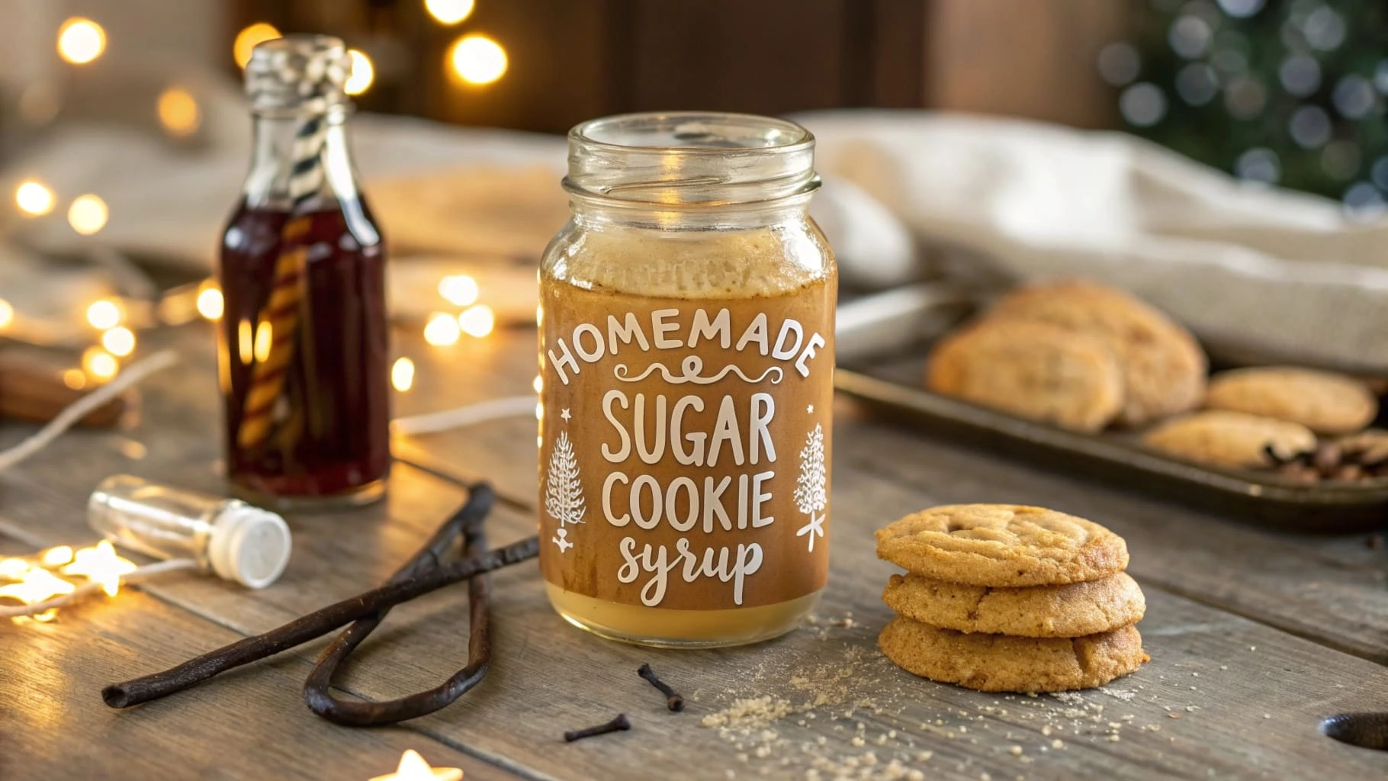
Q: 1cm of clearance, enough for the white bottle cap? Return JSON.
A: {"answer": false}
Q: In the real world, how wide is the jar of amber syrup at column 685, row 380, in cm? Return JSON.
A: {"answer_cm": 7.0}
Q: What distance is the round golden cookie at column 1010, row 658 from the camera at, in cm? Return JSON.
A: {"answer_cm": 52.6}
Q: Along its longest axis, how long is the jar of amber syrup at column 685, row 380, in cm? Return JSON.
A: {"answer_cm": 12.9}
